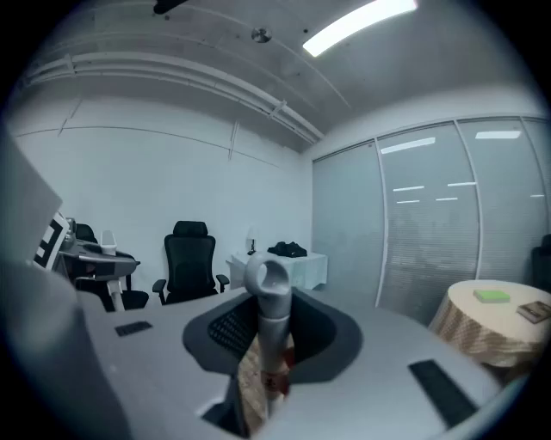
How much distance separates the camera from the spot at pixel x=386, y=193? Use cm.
126.4 cm.
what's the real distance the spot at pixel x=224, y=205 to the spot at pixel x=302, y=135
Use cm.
176.1 cm.
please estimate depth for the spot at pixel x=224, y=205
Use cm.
154.8 cm.
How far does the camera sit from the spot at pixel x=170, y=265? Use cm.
102.3 cm.
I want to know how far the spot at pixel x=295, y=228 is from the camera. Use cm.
224.8 cm.
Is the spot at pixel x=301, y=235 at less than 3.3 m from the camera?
Yes.
